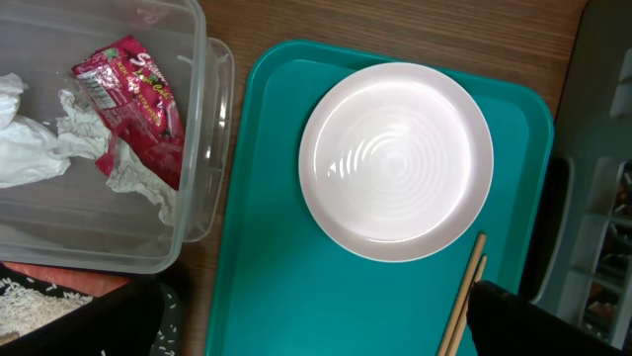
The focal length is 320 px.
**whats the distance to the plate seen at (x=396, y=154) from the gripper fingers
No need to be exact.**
24 cm

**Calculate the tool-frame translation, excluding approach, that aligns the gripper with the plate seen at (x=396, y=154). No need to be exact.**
right by 8 cm, down by 5 cm

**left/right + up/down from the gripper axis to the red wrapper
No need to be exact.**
left by 17 cm, up by 3 cm

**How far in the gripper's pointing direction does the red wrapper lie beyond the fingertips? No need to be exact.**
21 cm

